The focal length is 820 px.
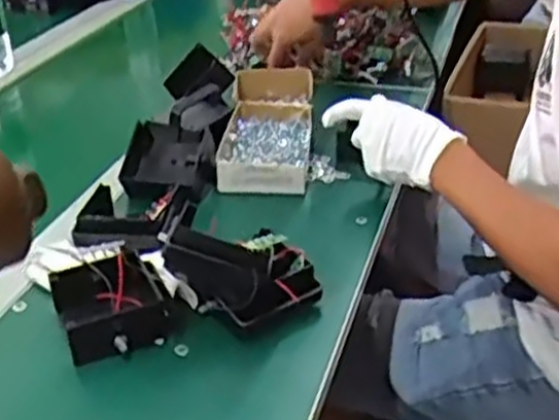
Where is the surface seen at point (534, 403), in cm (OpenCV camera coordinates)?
(26.7, 20.2, 86.2)

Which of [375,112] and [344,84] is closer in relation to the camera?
[375,112]

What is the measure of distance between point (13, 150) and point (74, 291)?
2.300 ft

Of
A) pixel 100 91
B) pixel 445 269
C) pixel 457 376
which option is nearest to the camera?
pixel 457 376

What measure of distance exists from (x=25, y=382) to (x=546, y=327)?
51.5 centimetres

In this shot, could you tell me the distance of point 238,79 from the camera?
113.2cm

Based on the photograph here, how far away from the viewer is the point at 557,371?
85.0 centimetres

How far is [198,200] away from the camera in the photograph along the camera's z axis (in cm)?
91.8

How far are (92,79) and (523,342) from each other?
120.3cm

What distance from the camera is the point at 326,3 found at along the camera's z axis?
102.9 centimetres

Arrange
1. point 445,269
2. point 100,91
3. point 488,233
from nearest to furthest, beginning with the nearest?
point 488,233
point 445,269
point 100,91

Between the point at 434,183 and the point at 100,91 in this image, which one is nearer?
the point at 434,183

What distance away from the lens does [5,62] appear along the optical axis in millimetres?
1286

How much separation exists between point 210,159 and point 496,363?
377 millimetres

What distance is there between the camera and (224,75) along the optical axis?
1.095 metres

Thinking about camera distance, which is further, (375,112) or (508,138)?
(508,138)

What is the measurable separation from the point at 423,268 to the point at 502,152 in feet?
0.686

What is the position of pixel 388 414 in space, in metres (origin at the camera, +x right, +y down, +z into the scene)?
(0.127, 0.238, 0.963)

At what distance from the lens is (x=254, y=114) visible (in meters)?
1.065

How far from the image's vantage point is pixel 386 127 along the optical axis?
2.816 feet

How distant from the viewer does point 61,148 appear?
189.8cm

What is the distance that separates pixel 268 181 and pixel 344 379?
0.242 meters

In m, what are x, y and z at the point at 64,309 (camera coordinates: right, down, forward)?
(-0.190, 0.088, 0.732)
